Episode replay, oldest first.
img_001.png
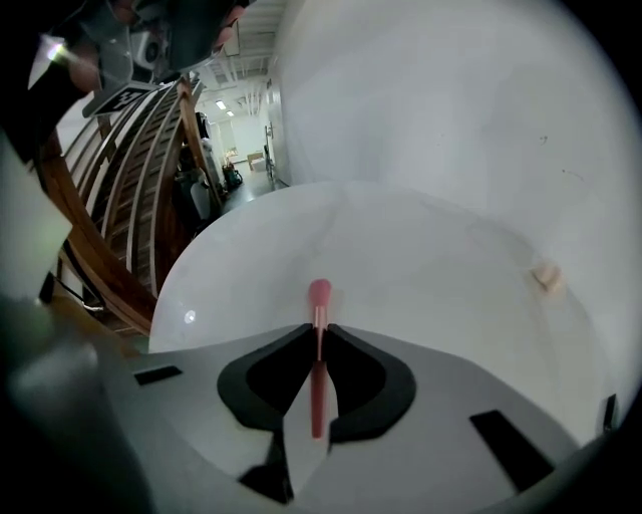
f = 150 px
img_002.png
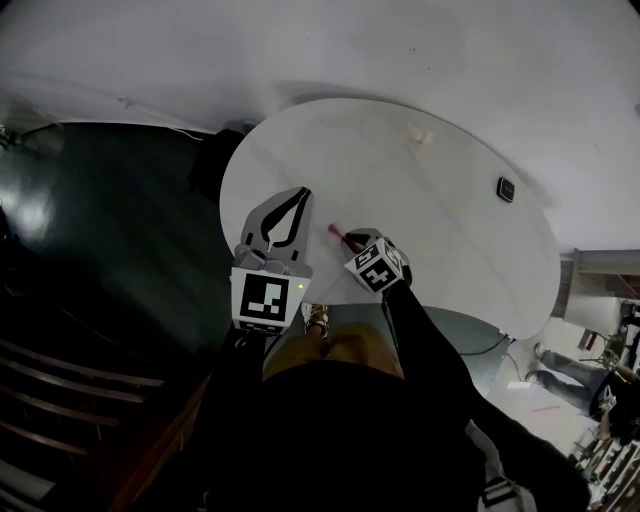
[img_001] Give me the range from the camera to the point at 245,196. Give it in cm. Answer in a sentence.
Relative to the camera, the point at 245,196 sits at a depth of 214.3 cm.

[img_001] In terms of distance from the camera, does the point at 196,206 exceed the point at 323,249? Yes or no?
Yes

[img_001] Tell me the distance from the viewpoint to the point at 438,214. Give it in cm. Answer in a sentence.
The point at 438,214 sits 24.6 cm from the camera.

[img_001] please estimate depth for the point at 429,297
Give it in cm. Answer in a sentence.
Looking through the camera, the point at 429,297 is about 12.9 cm away.

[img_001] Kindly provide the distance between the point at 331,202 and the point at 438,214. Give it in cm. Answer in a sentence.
The segment joining the point at 331,202 and the point at 438,214 has a length of 20.8 cm.

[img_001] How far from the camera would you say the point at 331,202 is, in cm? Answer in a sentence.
The range from the camera to the point at 331,202 is 27.1 cm.

